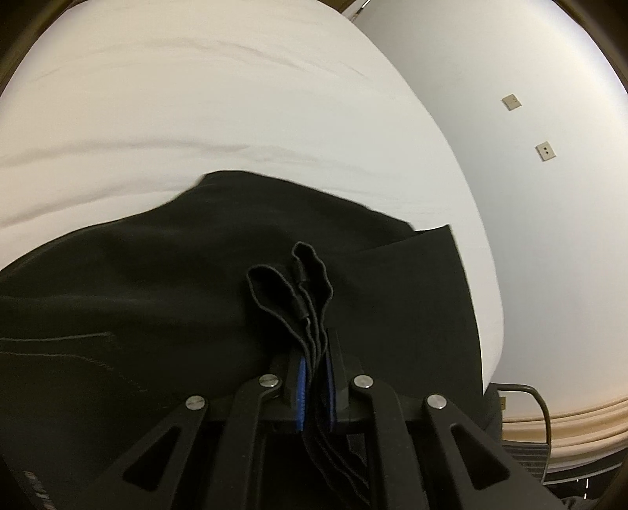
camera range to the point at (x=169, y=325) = 8.6 centimeters
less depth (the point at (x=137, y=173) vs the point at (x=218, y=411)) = The point at (x=218, y=411)
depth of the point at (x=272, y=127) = 17.3 centimeters
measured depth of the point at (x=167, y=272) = 9.2 centimeters
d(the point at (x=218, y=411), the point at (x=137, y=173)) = 13.4 centimeters
